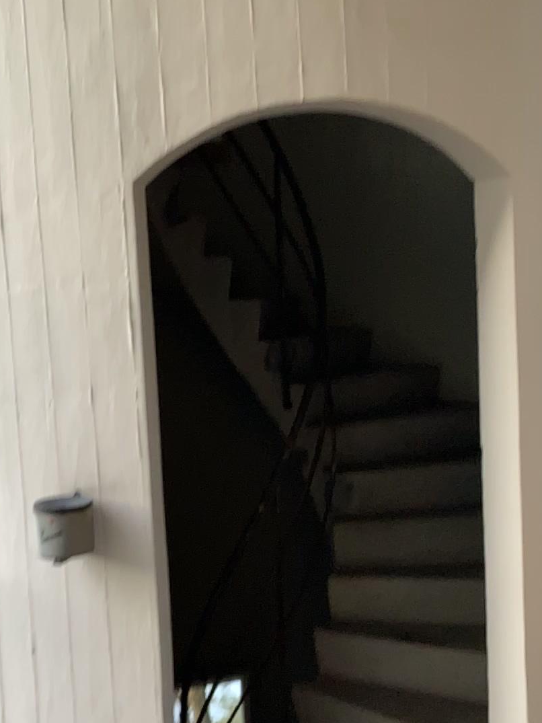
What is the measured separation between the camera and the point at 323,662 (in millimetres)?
4164

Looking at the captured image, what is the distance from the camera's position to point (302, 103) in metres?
2.86

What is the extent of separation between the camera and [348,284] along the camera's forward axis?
185 inches

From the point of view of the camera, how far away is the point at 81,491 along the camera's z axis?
296cm

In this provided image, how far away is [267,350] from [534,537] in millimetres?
1748

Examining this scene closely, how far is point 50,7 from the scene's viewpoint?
9.45 ft

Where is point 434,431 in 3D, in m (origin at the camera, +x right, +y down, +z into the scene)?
(0.72, 0.31, 4.71)

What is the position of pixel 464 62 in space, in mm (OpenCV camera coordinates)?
(535, -825, 2995)

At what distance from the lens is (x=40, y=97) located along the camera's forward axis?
9.54ft

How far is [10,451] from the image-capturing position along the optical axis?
303 centimetres

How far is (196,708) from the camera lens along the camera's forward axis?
3260 millimetres

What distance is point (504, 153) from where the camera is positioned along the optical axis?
3122 mm

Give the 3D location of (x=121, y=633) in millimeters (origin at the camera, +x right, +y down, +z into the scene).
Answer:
(-413, 750, 2973)
